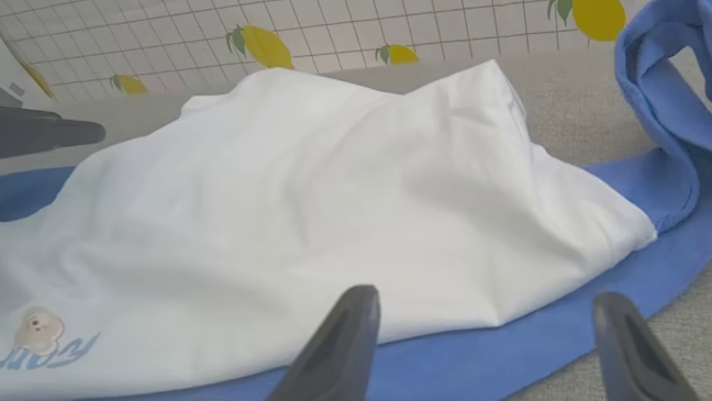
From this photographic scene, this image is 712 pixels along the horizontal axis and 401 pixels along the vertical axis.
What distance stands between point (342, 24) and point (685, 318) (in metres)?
0.895

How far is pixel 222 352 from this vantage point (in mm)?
228

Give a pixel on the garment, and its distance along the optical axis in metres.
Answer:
[291, 224], 0.263 metres

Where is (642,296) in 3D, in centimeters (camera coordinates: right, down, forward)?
(10.8, 3.6, 18.9)

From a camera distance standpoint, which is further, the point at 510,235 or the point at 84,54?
the point at 84,54

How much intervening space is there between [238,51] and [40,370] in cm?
92.4

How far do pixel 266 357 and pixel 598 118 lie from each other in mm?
221

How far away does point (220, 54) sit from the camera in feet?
3.682

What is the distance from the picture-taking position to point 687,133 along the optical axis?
20.7 centimetres

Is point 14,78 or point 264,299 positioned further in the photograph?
point 14,78

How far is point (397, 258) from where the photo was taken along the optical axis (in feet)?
0.756

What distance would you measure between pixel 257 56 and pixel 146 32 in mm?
217

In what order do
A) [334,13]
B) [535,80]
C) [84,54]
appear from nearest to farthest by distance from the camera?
1. [535,80]
2. [334,13]
3. [84,54]

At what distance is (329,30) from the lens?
1009 mm

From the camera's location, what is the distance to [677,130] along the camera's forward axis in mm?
209

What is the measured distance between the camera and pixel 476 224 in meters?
0.222

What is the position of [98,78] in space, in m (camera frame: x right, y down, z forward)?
(-0.516, -0.245, 1.258)

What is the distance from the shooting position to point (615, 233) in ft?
0.633
